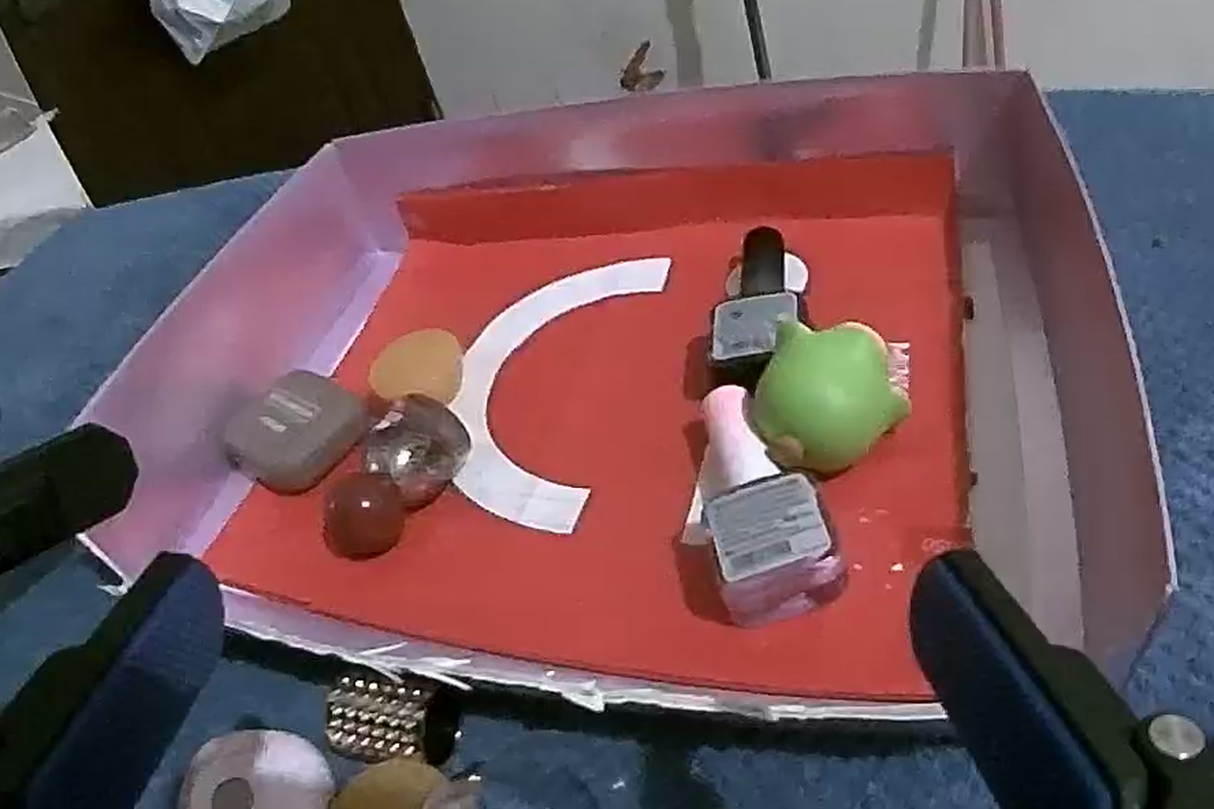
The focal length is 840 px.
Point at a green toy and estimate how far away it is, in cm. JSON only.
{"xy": [829, 396], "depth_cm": 22.6}
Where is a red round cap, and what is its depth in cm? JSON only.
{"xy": [384, 485], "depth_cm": 26.3}
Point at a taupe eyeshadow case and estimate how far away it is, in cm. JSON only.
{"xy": [295, 431], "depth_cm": 30.2}
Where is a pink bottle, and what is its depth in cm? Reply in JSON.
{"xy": [753, 513], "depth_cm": 21.6}
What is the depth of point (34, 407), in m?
0.415
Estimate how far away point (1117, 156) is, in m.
0.324
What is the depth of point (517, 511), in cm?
26.7
